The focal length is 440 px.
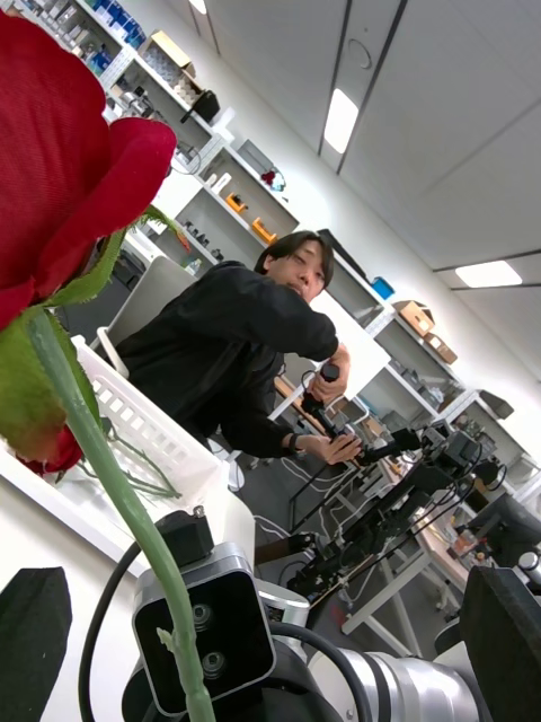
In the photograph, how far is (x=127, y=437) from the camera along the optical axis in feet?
2.639

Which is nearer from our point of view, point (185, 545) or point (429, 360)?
point (185, 545)

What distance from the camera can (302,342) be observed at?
3.433ft

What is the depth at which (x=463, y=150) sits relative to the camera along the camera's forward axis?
337.9 centimetres

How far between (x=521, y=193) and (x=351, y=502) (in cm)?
299.2

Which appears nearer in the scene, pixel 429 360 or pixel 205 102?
pixel 205 102

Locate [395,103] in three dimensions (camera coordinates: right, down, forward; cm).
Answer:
(104.5, -212.8, 360.7)

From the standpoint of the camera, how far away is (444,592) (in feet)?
13.907

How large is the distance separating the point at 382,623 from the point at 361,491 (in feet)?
4.994

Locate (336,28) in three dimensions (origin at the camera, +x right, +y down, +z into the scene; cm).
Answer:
(53.8, -262.0, 343.9)

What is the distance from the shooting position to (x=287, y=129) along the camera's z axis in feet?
18.675

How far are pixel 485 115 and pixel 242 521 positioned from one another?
3.187 m

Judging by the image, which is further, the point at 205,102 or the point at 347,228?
the point at 347,228

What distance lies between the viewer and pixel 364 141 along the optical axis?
449.6 cm

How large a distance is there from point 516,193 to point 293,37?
246.9 centimetres

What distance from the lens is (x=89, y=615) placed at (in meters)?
0.507

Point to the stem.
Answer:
(112, 485)

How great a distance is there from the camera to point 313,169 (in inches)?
223.67
